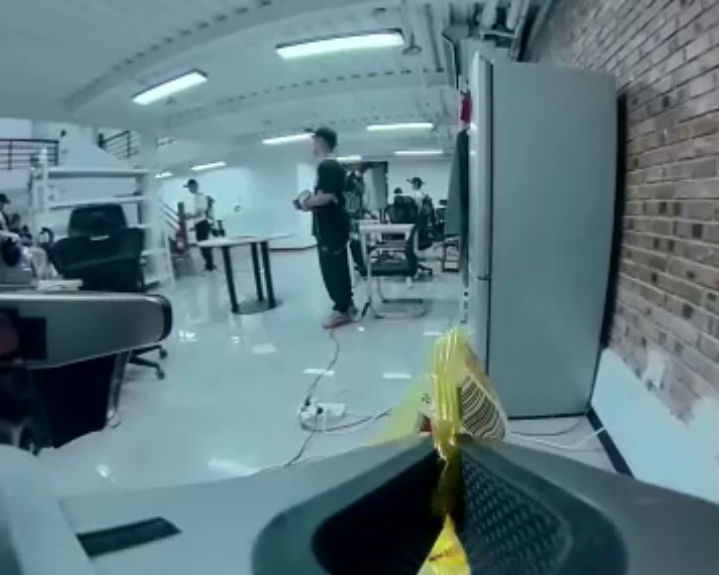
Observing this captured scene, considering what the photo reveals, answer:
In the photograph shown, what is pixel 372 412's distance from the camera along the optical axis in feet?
4.765

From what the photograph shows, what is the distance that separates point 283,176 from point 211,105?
1.796 m

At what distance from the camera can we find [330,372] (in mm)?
1901

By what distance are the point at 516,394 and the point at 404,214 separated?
3.216 metres

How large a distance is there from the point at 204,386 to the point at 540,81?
231.1 cm

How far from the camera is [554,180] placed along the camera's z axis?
90.9 centimetres

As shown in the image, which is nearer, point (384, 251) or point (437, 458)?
point (437, 458)

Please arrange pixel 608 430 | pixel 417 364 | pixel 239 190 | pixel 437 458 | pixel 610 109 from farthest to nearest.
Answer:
pixel 239 190
pixel 417 364
pixel 608 430
pixel 610 109
pixel 437 458

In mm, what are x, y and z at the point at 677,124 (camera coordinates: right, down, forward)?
(884, -504, 508)

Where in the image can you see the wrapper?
(457, 398)

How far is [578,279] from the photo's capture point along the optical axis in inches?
38.02

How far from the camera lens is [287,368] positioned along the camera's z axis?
2003 mm

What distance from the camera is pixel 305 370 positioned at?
1.950 m

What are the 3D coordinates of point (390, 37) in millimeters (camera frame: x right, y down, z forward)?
(141, -2210, 2277)

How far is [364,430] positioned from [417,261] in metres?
1.728

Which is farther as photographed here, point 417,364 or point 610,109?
point 417,364

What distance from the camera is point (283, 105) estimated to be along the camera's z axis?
14.187 ft

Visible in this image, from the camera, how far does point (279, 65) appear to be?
11.570 ft
